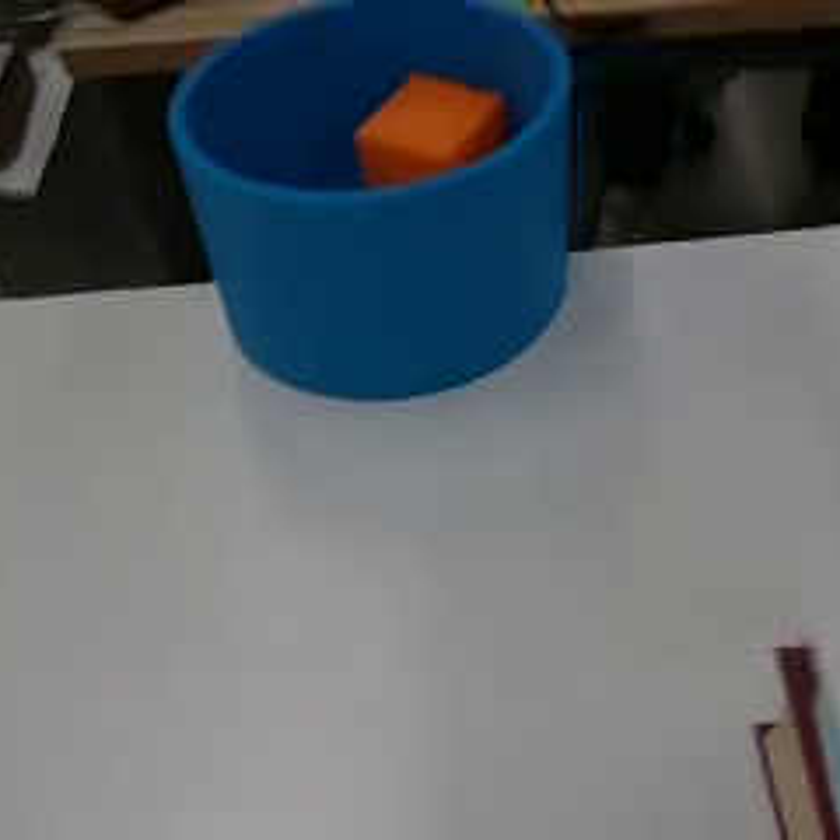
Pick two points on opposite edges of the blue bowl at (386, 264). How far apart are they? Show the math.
Actual size ≈ 15.3 cm
Opposite edges: (190, 199), (568, 199)
Apparent size = 568 − 190 = 378 px
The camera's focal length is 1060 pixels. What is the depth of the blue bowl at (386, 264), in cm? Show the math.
Distance = focal length × actual size / apparent size = 1060 × 15.3 / 378 = 42.9 cm
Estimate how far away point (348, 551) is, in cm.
39.9
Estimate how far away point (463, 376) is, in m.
0.45
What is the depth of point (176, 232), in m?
1.13
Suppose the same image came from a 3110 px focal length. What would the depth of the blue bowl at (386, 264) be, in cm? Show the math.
Distance = focal length × actual size / apparent size = 3110 × 15.3 / 378 = 125.9 cm
